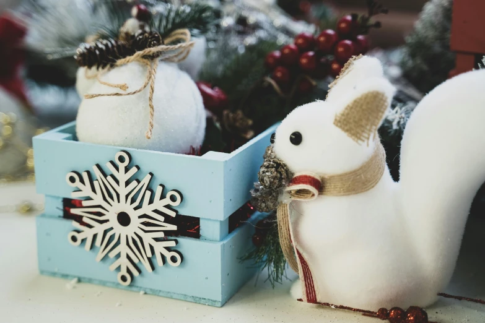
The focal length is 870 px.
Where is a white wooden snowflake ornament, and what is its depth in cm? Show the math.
Location: (124, 218)
Opposite edges: (88, 171), (158, 265)
Size in the image = √((158 - 88)² + (265 - 171)²) = 117 px
Physical size ≈ 7.2 cm
Distance from the camera = focal length × physical size / size in the image = 870 × 7.2 / 117 = 53.5 cm
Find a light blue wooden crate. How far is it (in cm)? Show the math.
Location: (200, 200)
Opposite edges: (37, 189), (253, 230)
Size in the image = √((253 - 37)² + (230 - 189)²) = 220 px
Physical size ≈ 13.3 cm
Distance from the camera = focal length × physical size / size in the image = 870 × 13.3 / 220 = 52.6 cm
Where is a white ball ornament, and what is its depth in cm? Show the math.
Location: (135, 111)
Opposite edges: (78, 111), (204, 110)
Size in the image = √((204 - 78)² + (111 - 110)²) = 126 px
Physical size ≈ 7.6 cm
Distance from the camera = focal length × physical size / size in the image = 870 × 7.6 / 126 = 52.5 cm
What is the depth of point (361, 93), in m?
0.466
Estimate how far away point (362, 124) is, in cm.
47.2
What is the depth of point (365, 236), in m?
0.493
